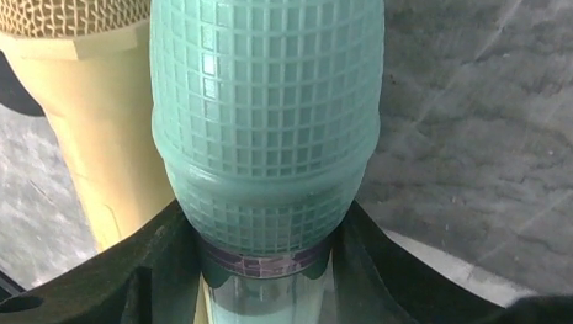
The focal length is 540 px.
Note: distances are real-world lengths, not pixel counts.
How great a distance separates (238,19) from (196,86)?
16 millimetres

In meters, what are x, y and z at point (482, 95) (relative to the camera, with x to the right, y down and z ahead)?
(0.042, -0.014, 0.114)

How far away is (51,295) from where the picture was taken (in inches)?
3.14

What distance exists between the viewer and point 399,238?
5.88 inches

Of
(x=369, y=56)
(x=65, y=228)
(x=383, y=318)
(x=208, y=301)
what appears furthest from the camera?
(x=65, y=228)

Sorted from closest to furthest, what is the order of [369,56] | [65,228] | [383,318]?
[383,318] → [369,56] → [65,228]

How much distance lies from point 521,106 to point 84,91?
98mm

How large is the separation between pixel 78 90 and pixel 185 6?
0.052 metres

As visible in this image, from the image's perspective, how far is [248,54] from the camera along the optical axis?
0.279 feet

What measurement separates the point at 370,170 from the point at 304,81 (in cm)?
5.9

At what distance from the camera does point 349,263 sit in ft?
0.360

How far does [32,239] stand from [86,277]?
0.853 feet

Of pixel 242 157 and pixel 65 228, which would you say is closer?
pixel 242 157

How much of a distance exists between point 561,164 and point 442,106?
0.027 metres

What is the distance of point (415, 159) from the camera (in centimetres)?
13.2

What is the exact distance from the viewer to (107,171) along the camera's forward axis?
147 mm

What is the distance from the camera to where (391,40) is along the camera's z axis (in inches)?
4.69

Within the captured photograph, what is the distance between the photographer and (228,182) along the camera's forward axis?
10.2 centimetres

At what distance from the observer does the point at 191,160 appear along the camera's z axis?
10.2cm

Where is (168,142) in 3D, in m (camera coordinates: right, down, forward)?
(-0.023, -0.004, 0.105)

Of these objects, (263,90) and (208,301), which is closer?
(263,90)

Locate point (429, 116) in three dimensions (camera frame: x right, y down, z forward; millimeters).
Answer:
(33, -11, 124)
